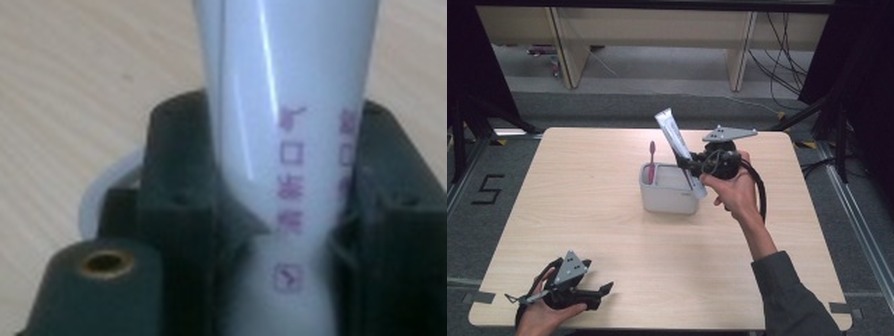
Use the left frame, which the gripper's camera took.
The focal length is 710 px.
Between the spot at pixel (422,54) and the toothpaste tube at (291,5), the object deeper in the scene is the spot at pixel (422,54).
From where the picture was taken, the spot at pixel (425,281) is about 3.1 inches away.
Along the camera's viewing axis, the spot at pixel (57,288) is 2.7 inches out.
